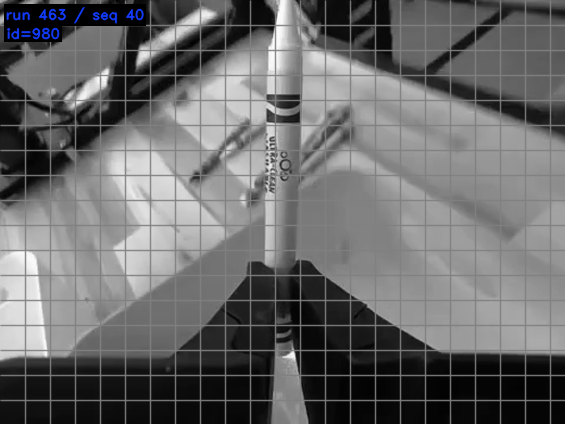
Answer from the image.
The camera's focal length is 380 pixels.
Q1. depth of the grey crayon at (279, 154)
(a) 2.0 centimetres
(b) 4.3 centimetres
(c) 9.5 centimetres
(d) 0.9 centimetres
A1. (c) 9.5 centimetres

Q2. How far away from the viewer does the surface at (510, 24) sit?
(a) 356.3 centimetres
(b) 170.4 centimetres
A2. (b) 170.4 centimetres

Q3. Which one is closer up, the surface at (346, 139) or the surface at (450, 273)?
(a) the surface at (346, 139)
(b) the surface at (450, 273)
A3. (b) the surface at (450, 273)

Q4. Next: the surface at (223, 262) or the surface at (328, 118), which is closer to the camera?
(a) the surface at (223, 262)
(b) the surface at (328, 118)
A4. (a) the surface at (223, 262)

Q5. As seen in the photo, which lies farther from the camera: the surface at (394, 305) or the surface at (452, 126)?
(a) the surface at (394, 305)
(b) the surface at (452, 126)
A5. (b) the surface at (452, 126)

